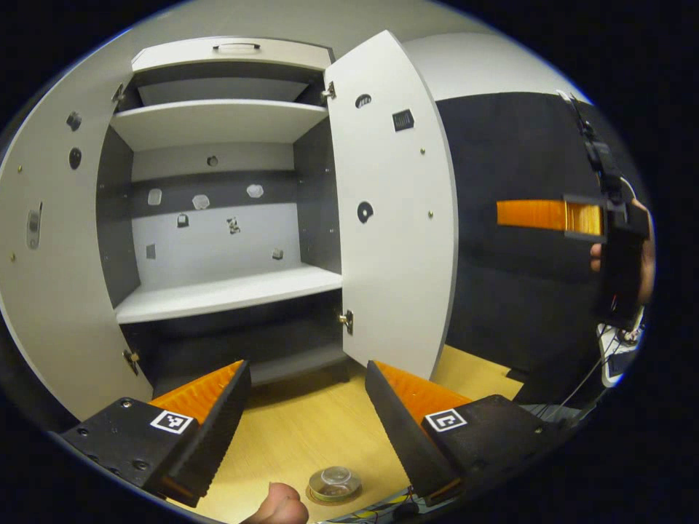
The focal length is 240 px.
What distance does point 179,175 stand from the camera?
467 mm

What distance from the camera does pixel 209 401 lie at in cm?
7.8

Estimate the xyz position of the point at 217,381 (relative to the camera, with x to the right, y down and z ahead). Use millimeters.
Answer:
(-71, 78, 99)

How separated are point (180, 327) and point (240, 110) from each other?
652mm

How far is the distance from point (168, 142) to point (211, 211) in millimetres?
271

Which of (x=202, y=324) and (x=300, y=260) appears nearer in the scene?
(x=202, y=324)

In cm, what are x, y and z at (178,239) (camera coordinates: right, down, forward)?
(-45.1, -7.1, 49.5)

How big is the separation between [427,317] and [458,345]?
809mm

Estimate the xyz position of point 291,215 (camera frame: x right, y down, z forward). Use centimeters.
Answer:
(-17.4, -16.5, 68.4)

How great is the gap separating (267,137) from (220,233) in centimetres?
35.2

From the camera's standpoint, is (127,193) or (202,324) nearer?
(127,193)

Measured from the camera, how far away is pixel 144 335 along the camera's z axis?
13.39 inches

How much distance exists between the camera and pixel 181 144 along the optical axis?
444mm

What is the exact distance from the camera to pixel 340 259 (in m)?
0.517

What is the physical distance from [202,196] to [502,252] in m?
1.178

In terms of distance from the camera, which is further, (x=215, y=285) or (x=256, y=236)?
(x=256, y=236)

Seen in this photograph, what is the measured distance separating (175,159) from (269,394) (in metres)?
0.767

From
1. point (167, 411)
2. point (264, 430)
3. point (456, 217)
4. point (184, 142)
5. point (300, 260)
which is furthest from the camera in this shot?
point (300, 260)

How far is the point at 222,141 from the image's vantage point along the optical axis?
20.17 inches

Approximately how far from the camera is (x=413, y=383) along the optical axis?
114 mm

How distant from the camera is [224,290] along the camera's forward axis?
0.425 metres

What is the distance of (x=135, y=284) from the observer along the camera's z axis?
0.390m

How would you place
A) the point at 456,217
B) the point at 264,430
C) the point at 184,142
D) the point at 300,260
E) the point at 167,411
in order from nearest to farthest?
the point at 167,411, the point at 456,217, the point at 264,430, the point at 184,142, the point at 300,260
